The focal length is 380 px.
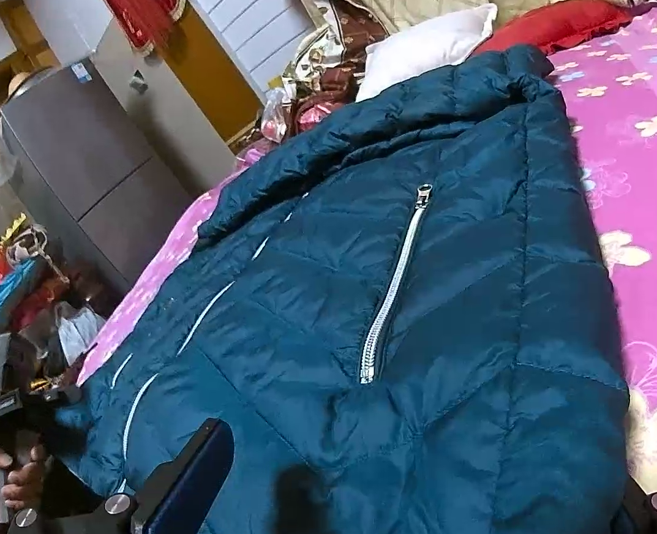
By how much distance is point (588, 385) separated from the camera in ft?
0.286

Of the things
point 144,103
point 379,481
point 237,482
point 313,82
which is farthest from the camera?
point 144,103

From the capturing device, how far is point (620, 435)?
7.0 centimetres

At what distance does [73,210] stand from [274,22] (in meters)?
1.107

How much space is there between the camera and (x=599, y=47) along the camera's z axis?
1.431ft

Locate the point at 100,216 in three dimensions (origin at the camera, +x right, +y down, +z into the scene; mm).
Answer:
(-1003, -249, 1436)

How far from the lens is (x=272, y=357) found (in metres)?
0.200

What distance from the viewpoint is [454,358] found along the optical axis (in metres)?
0.127

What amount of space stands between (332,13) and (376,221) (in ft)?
3.680

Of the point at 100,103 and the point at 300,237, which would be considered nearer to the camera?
the point at 300,237

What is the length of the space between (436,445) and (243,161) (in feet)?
4.428

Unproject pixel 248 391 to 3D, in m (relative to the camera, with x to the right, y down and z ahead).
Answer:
(-0.043, 0.064, 0.189)

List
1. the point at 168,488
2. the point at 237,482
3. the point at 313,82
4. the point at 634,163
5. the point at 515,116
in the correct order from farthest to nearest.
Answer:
1. the point at 313,82
2. the point at 515,116
3. the point at 634,163
4. the point at 237,482
5. the point at 168,488

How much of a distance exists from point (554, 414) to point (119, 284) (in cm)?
174.0

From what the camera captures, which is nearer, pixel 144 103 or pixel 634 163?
pixel 634 163

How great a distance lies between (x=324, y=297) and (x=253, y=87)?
157.5 cm

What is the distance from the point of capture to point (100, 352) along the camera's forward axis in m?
0.681

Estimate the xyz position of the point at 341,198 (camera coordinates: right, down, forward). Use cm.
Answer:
(1.0, -6.1, 33.1)

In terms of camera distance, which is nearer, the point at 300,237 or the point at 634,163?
the point at 634,163

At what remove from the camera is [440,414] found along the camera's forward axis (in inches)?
4.53

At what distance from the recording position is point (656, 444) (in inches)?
2.92

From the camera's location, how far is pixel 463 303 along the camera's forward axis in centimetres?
15.0

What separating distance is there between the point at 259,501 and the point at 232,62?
1.721 metres
